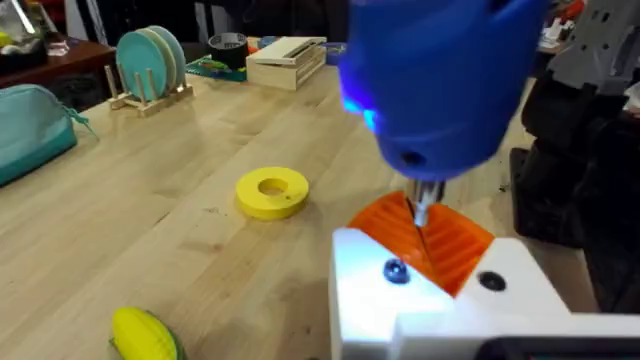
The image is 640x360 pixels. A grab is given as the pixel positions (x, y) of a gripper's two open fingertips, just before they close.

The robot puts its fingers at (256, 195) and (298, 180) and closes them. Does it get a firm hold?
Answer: No

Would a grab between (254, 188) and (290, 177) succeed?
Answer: No

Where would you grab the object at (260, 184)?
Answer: [[227, 212], [274, 193]]

